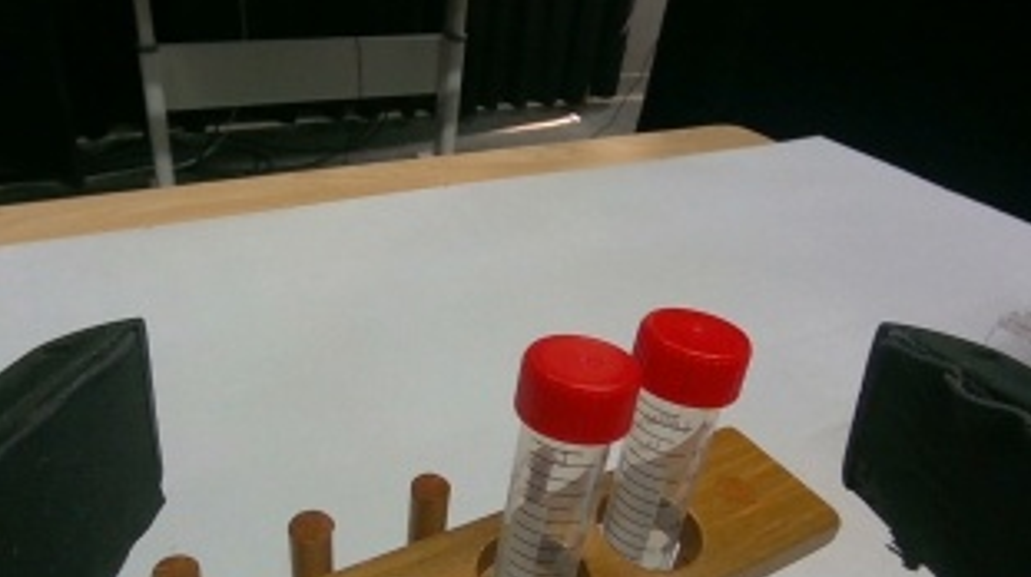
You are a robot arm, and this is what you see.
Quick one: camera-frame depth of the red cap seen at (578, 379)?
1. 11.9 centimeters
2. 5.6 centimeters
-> 1. 11.9 centimeters
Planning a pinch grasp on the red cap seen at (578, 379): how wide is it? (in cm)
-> 1.9 centimeters
